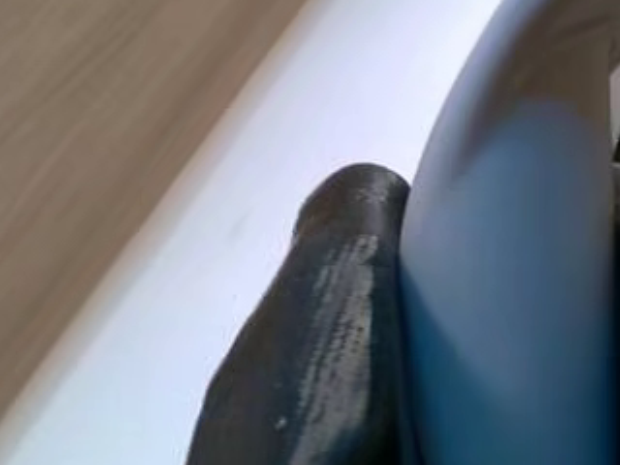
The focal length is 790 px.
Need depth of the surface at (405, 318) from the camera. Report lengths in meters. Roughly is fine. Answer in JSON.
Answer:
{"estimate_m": 0.07}
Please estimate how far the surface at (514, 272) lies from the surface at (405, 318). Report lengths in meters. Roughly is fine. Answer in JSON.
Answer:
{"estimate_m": 0.01}
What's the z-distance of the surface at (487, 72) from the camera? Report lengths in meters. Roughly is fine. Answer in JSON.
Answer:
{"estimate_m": 0.06}
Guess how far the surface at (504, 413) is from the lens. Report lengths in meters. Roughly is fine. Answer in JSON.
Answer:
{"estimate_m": 0.07}
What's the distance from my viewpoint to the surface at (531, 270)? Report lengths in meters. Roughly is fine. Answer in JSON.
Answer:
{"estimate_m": 0.07}
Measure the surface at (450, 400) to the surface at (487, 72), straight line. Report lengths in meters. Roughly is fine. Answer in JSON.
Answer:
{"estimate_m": 0.03}
